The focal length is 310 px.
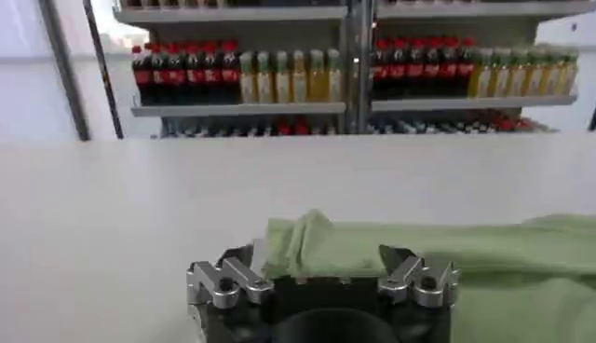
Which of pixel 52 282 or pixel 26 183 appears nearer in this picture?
pixel 52 282

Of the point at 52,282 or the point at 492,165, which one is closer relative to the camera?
the point at 52,282

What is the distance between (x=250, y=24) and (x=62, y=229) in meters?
1.337

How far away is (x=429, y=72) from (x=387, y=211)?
111.8 cm

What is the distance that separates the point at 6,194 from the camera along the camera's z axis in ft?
1.362

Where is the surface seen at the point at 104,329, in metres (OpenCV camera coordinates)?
(-0.139, 0.110, 0.218)

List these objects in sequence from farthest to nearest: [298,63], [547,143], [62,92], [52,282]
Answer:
[62,92], [298,63], [547,143], [52,282]

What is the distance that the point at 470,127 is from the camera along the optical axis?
142.4 centimetres

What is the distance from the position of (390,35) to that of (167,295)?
1541mm

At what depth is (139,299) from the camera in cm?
24.3

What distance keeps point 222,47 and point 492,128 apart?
1.246m

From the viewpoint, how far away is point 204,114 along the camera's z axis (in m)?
1.290

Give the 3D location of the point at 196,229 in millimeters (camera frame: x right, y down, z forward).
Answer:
(-110, 58, 331)

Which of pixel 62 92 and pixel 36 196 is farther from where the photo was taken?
pixel 62 92

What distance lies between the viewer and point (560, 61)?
1.263 m

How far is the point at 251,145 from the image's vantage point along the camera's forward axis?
57.7cm

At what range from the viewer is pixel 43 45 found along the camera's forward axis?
1.725 m

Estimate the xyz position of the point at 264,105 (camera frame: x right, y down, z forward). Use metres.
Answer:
(-0.141, -0.289, 1.274)

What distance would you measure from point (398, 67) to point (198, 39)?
935 mm

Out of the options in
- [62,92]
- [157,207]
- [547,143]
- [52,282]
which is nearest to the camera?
[52,282]

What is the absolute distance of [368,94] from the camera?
1.197 meters

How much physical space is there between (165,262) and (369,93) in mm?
1072

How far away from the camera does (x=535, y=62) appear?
126.2 cm
